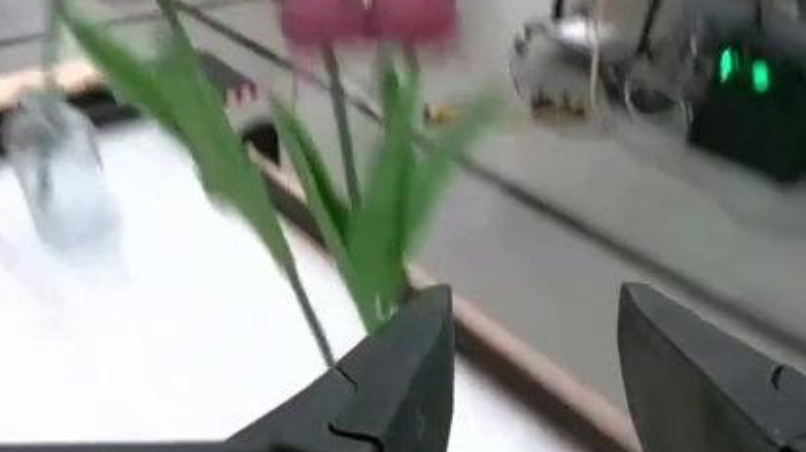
[request] tcp to the flower stem located at column 327, row 51 along the approach axis, how far
Answer in m.
[reply] 0.143 meters
[request] In the image seen by the wrist camera, must the arm shift upward or downward to aim at the flower stem located at column 327, row 51?
[reply] Up
[request] Must the jaws be moved left so they line up with the flower stem located at column 327, row 51?
[reply] Yep
